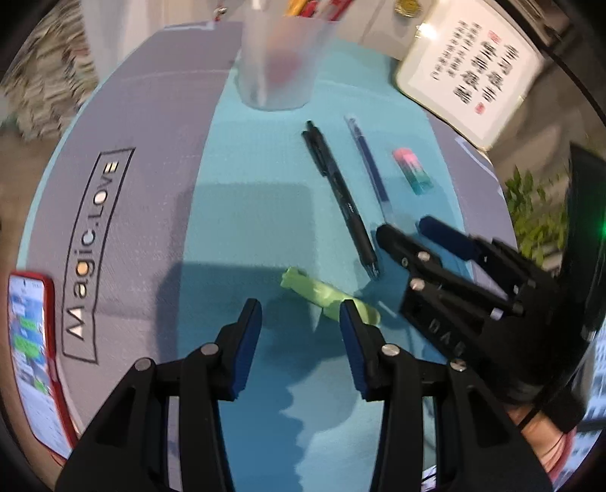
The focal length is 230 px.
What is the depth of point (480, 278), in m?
0.188
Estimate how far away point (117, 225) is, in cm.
12.0
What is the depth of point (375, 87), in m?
0.236
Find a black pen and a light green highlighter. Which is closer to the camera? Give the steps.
Black pen: at (320, 152), depth ~ 17.1 cm
Light green highlighter: at (318, 293), depth ~ 13.5 cm
Compare the depths: 13.5 < 17.1
Answer: light green highlighter
